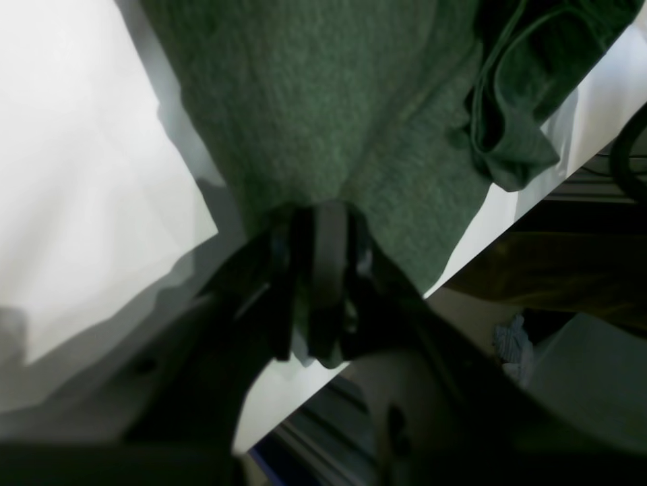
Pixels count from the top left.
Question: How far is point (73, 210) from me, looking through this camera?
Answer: About 3.8 in

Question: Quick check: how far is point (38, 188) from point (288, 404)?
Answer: About 4.6 in

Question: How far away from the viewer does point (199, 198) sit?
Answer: About 4.5 in

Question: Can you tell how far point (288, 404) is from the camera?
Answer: About 5.9 in

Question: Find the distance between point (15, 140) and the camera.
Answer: About 3.5 in

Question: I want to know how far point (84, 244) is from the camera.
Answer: About 4.0 in

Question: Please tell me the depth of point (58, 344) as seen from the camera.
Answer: About 3.9 in

